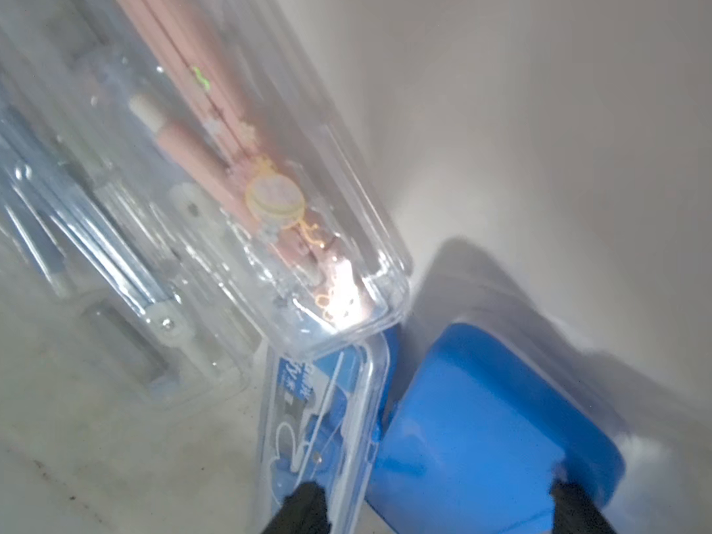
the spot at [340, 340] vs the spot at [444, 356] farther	the spot at [340, 340]
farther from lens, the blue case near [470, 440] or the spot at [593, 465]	the blue case near [470, 440]
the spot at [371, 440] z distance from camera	14 centimeters
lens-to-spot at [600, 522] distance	7 centimeters
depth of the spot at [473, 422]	10 centimeters
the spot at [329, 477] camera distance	15 centimeters
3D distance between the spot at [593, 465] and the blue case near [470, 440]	3 centimeters
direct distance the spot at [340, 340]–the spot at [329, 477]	5 centimeters
